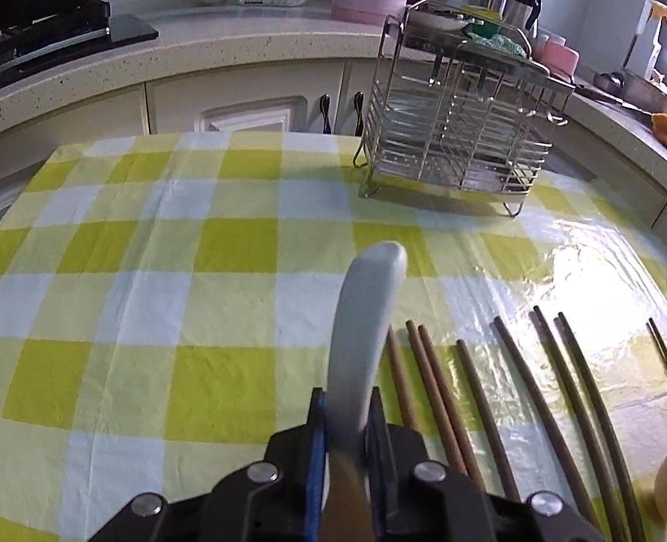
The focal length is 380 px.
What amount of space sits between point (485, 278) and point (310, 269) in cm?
13.2

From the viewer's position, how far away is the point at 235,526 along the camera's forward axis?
2.28 inches

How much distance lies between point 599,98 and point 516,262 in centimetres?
50.2

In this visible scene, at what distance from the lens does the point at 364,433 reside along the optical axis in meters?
0.100

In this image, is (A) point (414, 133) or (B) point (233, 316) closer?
(B) point (233, 316)

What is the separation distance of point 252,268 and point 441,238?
0.153m

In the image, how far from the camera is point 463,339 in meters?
0.229

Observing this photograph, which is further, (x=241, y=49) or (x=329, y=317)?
(x=241, y=49)

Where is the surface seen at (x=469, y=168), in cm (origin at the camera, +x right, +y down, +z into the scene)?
(11.1, -8.6, 29.3)

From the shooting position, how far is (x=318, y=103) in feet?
1.826

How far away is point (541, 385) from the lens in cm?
20.9

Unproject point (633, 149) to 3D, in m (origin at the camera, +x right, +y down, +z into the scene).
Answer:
(0.451, -0.201, 0.423)

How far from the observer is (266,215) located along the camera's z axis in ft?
0.963

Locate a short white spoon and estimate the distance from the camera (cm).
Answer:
(360, 333), 9.4 cm

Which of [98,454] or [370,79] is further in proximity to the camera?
[370,79]

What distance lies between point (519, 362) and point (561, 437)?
0.057 metres

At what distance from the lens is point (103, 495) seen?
0.440ft

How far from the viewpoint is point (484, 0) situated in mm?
696
